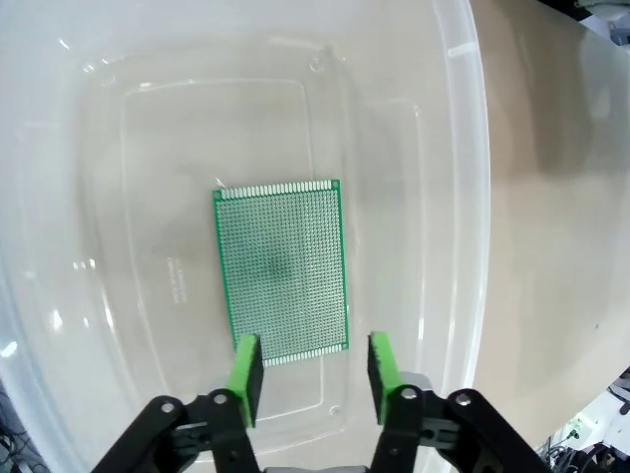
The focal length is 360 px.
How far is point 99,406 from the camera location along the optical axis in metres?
0.202

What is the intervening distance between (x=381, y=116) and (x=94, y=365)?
0.834 feet

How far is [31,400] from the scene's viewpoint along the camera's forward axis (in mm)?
101

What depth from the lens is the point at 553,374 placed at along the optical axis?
373 millimetres

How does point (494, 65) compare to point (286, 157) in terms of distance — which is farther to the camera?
point (494, 65)

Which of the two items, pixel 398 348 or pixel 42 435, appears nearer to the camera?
pixel 42 435

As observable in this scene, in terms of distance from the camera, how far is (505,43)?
0.251m

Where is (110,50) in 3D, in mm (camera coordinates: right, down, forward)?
(-118, -108, 164)

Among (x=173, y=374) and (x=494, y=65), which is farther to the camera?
(x=494, y=65)

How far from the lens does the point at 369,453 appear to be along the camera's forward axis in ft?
0.943

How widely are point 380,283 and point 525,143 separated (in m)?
0.186

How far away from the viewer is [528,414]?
37.3cm

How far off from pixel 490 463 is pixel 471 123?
0.424 ft

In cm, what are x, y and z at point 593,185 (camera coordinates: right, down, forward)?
(32.5, -6.1, 32.7)

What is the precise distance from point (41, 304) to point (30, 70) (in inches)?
5.82

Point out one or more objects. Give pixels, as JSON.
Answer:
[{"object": "clear tub", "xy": [465, 148]}]

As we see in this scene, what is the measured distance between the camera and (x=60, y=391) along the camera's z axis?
0.637 ft

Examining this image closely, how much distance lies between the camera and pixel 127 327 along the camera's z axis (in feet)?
0.664
